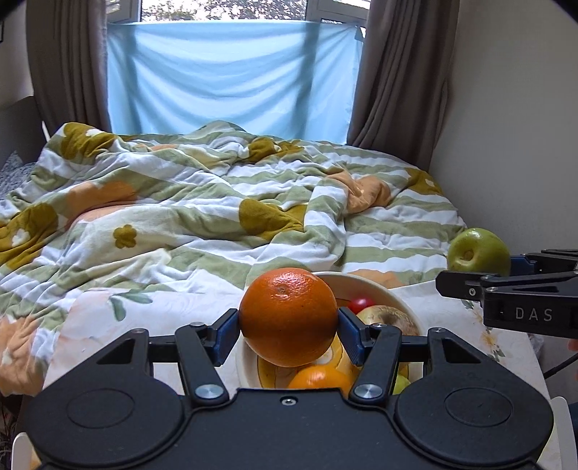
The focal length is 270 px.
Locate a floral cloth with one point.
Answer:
(151, 325)

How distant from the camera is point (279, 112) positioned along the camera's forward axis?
1266 mm

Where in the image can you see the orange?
(288, 317)

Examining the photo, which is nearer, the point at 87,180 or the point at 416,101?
the point at 87,180

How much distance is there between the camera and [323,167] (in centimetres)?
92.2

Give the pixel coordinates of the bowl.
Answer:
[375,289]

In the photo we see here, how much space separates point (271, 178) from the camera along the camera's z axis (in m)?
0.876

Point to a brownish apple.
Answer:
(388, 319)

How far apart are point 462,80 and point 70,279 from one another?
158.5 cm

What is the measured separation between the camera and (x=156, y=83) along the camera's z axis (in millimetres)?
1055

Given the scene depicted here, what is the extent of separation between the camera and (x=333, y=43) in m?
1.021

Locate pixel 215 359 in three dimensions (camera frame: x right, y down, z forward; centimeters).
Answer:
(-2.9, 4.3, 10.0)

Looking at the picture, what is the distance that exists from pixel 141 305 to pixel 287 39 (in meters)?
1.308

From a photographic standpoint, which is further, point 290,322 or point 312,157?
point 312,157

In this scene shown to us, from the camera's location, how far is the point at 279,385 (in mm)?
233

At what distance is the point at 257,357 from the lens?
250 millimetres

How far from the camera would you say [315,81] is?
1168 mm

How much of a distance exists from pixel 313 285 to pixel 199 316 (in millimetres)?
199

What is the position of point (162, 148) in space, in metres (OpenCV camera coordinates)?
(-0.439, -0.362, 0.815)

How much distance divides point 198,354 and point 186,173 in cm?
79.6

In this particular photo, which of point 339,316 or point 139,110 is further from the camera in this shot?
point 139,110
